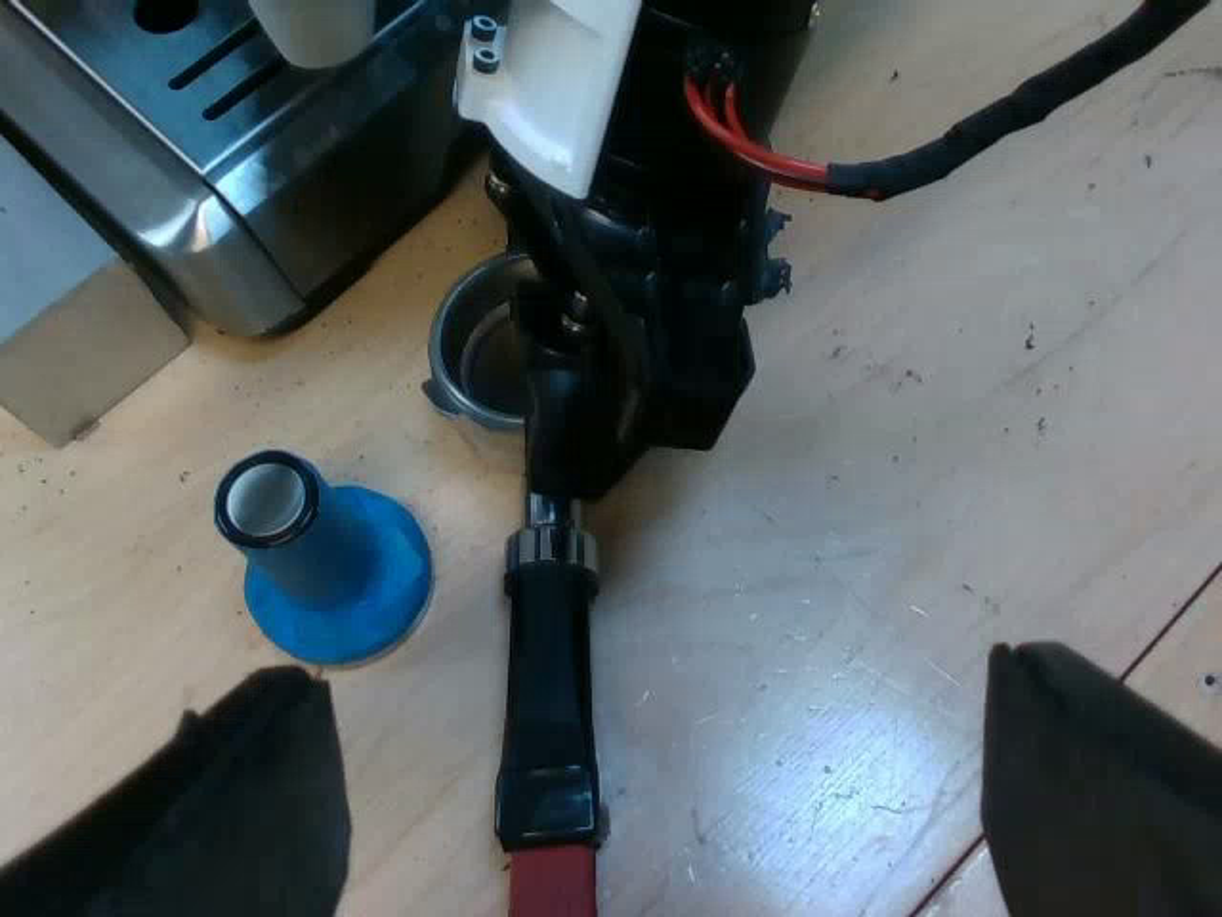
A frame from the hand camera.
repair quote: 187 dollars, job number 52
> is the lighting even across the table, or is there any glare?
it's not even, there's a bright patch of glare on the table near the bottom right.
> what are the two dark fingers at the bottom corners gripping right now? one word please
nothing
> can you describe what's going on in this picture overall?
it's a close-up view of a pale wooden surface with coffee gear on it, including a metal machine in the top left corner and a blue tool standing upright. a black and white robotic-looking device with red wires sits over a round metal basket with a long handle. two dark gripper fingers poke in from the bottom corners.
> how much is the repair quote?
the repair quote is 187 dollars.
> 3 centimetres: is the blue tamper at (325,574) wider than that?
yes
